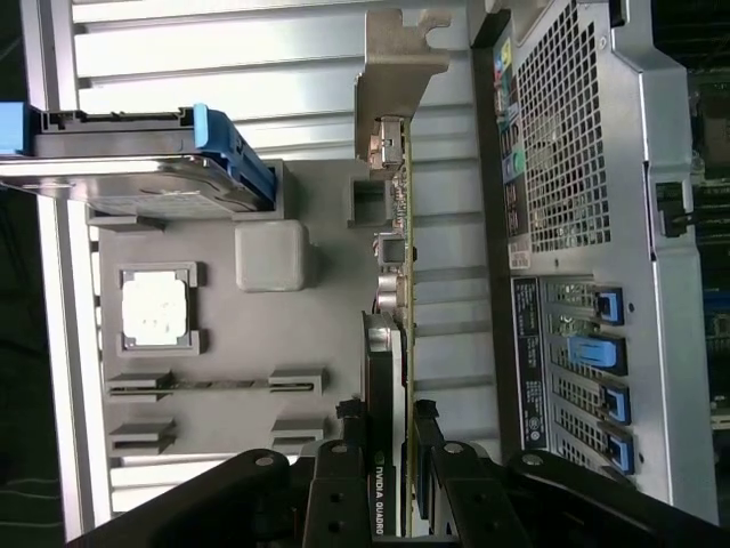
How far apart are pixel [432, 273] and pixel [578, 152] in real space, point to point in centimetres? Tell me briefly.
In the real scene, pixel [432, 273] and pixel [578, 152] are separated by 14.4 cm, point to point.
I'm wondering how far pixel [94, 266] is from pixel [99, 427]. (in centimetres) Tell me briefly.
The distance from pixel [99, 427] to pixel [94, 266] is 11.9 cm.
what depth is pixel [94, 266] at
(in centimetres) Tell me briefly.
Measured from the camera, pixel [94, 266] is 32.7 cm away.
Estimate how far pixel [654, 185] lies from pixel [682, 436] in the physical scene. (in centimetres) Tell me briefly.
A string stretched from pixel [682, 436] to pixel [654, 185] would measure 9.0 cm.
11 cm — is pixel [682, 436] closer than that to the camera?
no
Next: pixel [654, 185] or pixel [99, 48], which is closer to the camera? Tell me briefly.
Of pixel [654, 185] and pixel [99, 48], the lower depth value goes to pixel [654, 185].
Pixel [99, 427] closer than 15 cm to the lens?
no
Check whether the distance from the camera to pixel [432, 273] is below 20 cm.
no
